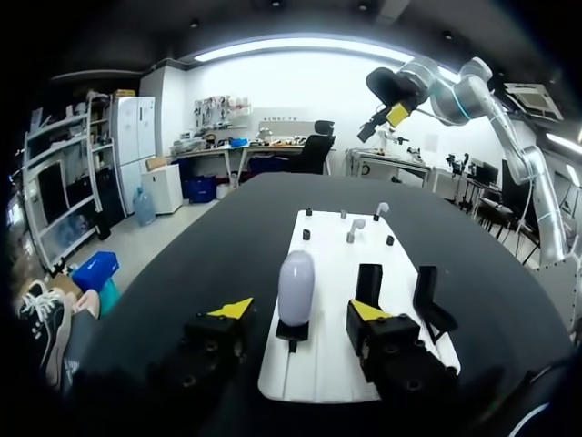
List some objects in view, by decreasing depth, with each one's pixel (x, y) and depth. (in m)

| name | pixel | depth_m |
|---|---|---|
| blue box | [199, 189] | 2.401 |
| black office chair | [311, 160] | 1.925 |
| white cabinet | [163, 184] | 1.906 |
| blue water bottle | [142, 202] | 1.741 |
| light purple bulb | [296, 278] | 0.115 |
| black plastic bracket | [438, 321] | 0.114 |
| black plastic bracket | [294, 335] | 0.109 |
| white plastic board | [325, 368] | 0.108 |

